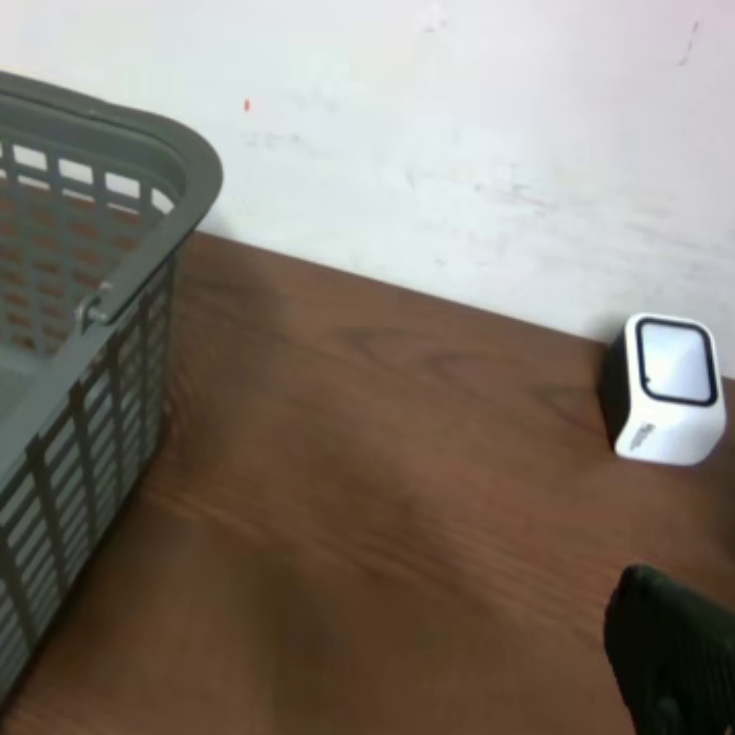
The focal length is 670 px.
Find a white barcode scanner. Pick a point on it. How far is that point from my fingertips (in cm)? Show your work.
Where the fingertips would meet: pixel (283, 603), depth ≈ 9.5 cm
White barcode scanner: pixel (658, 388), depth ≈ 59.6 cm
Forward = object depth - fingertip depth = 59.6 - 9.5 = 50.1 cm
Right of the fingertips ≈ 33.4 cm
Down from the fingertips ≈ -1.6 cm
Total distance = √(forward² + right² + down²) = √(50.1² + 33.4² + (-1.6)²) = 60.2 cm
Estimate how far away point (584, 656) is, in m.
0.495
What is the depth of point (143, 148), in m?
0.406
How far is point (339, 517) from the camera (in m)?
0.554
